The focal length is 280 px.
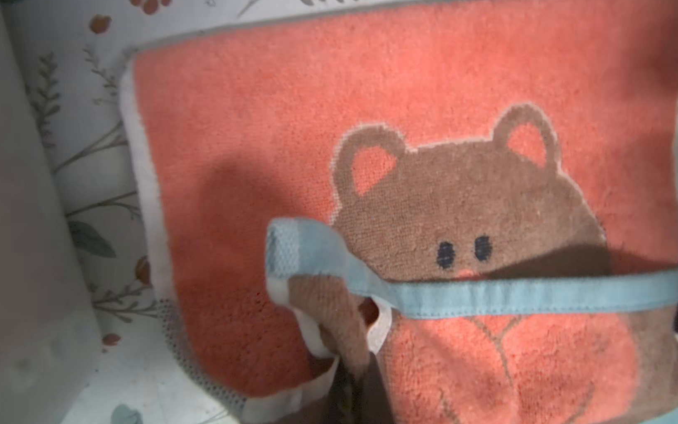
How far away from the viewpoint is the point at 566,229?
0.125 metres

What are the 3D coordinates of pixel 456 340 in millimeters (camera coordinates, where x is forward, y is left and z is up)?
(119, -51, -52)

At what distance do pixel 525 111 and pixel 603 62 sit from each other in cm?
4.6

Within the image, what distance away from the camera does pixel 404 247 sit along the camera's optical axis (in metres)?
0.120

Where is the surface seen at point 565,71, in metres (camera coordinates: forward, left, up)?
(0.126, -0.108, 0.063)

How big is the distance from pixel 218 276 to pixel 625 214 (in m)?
0.191

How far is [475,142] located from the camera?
0.124 metres

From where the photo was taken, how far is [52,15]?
0.391 feet

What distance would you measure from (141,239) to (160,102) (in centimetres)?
5.4

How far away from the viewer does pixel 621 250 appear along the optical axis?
12.5cm

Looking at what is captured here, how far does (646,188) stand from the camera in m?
0.128

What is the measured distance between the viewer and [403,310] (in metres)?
0.118

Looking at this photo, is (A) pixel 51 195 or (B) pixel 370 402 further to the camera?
(A) pixel 51 195

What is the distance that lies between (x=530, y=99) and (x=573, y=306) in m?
0.090

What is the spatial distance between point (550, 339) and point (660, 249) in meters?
0.071

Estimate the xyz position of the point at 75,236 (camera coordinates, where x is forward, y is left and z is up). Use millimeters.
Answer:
(121, 107, -9)

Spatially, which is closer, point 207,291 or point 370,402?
point 370,402

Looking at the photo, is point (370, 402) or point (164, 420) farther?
point (164, 420)

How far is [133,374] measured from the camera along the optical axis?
0.125m

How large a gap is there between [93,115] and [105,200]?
3.3cm

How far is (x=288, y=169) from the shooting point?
0.390 ft
